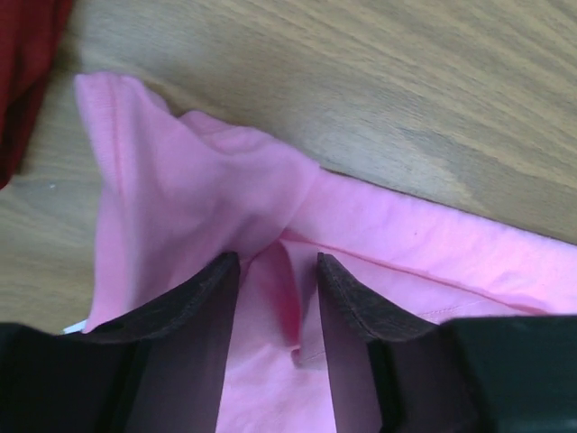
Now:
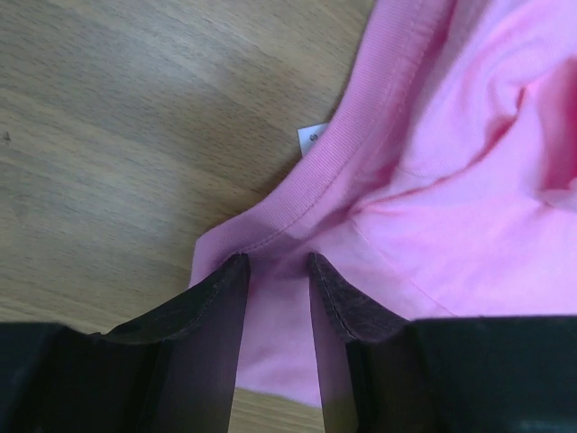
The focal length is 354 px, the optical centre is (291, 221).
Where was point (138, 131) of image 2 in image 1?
out of view
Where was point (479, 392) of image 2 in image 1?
on the gripper
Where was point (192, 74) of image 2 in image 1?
out of view
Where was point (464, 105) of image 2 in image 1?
hidden
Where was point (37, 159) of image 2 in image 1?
out of view
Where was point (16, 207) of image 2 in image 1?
out of view
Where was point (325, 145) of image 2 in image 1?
hidden
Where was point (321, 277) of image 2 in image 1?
on the gripper
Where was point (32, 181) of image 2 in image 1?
out of view
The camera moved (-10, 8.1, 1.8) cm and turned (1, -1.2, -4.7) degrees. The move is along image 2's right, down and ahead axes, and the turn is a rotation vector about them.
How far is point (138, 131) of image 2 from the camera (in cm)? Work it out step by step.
In image 1: out of view, so can't triangulate
Depth by eye ~ 12.9 cm
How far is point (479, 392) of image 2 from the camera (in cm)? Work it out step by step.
In image 1: it moves with the camera, so can't triangulate
Depth by eye ~ 3.0 cm
